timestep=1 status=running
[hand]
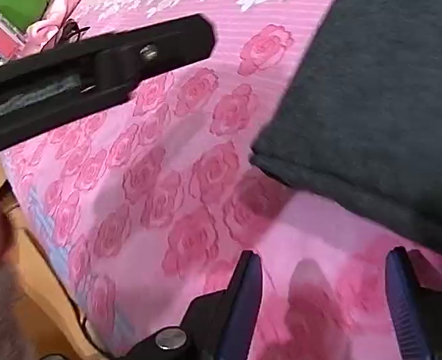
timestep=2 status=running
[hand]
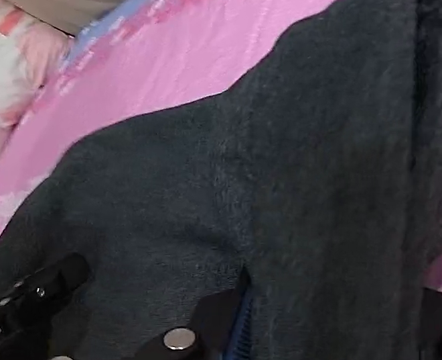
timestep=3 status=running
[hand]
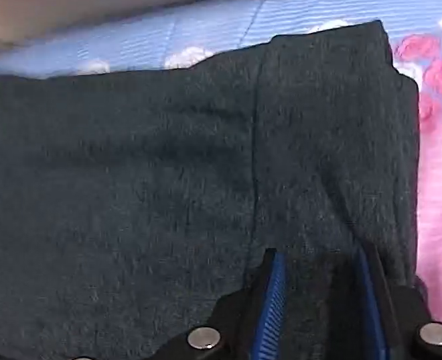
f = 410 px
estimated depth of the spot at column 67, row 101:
7.3 inches
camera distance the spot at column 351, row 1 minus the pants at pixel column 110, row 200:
2.4 inches
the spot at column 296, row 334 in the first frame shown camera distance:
5.4 inches
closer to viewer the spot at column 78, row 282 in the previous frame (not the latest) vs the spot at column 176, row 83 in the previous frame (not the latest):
the spot at column 78, row 282 in the previous frame (not the latest)
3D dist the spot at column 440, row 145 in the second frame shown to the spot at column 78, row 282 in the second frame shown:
8.2 inches
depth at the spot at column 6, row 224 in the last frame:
6.3 inches
